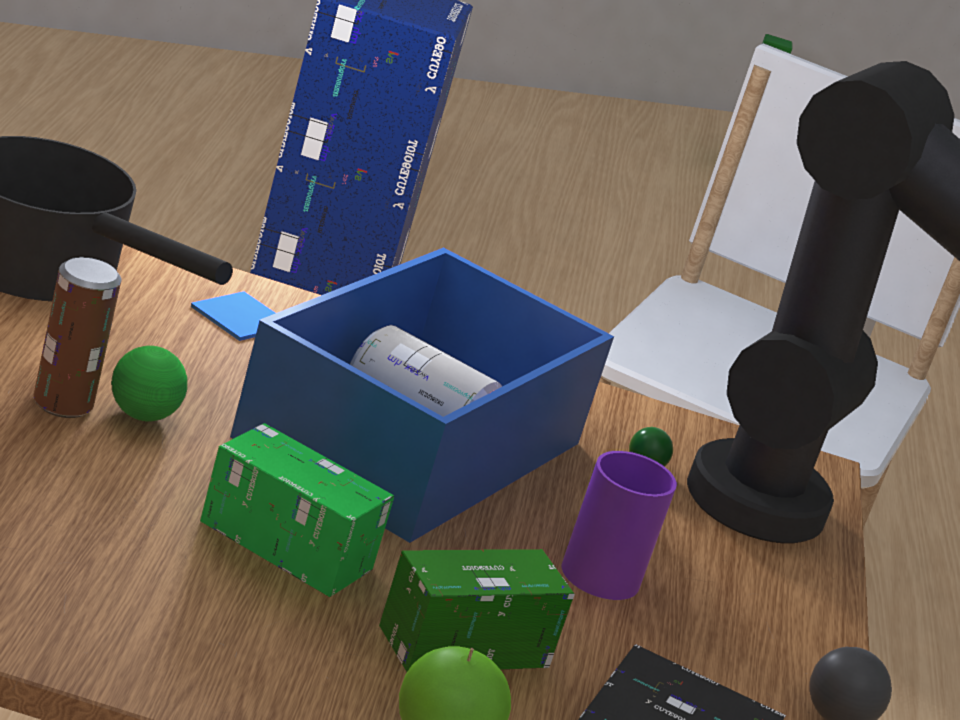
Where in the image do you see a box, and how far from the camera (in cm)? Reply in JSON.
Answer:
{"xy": [296, 509], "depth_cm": 173.4}

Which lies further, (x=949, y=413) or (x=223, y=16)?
(x=223, y=16)

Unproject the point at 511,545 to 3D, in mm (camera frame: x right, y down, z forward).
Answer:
(28, 162, 1891)

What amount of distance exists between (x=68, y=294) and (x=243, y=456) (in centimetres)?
21.7

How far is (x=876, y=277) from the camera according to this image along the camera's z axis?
195.3 cm

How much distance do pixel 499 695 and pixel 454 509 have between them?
0.35 meters

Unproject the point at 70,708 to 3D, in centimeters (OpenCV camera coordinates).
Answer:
(-29.3, 24.9, 154.6)

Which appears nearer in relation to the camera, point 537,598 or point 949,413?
point 537,598

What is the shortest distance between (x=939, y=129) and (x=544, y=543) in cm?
50.2

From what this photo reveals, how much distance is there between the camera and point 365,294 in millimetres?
2003

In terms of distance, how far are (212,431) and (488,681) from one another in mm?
464

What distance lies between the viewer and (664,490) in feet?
6.10

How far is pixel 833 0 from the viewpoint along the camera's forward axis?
564.9 cm

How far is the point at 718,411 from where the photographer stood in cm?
299.8

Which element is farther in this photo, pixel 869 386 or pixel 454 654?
pixel 869 386

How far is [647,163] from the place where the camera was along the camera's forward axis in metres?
5.18

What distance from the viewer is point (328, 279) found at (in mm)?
3287

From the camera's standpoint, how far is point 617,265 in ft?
15.01
